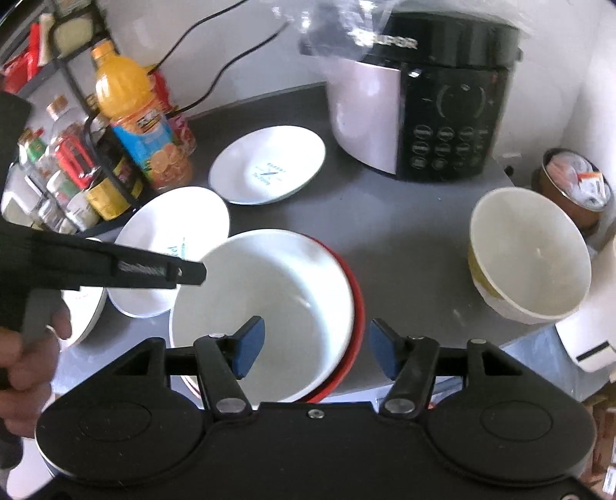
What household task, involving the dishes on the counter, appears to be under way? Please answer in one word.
Tidying

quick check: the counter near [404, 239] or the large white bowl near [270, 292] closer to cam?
the large white bowl

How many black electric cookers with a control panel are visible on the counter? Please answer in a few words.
One cooker

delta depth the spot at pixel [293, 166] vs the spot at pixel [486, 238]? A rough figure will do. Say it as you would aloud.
fifteen centimetres

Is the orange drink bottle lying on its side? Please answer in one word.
No

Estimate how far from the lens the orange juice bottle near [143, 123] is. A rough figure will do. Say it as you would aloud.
thirty-three centimetres

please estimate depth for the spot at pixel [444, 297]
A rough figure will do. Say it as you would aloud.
twenty-nine centimetres

